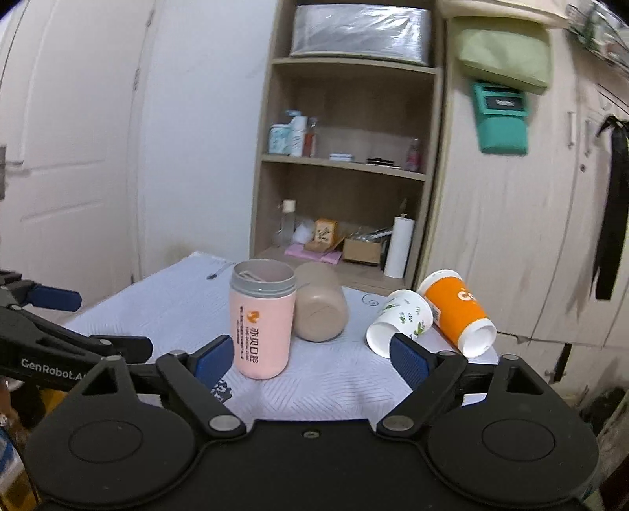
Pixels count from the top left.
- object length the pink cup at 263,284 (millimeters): 120
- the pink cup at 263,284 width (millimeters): 57
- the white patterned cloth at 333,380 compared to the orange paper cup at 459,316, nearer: white patterned cloth
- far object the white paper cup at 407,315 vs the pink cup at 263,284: white paper cup
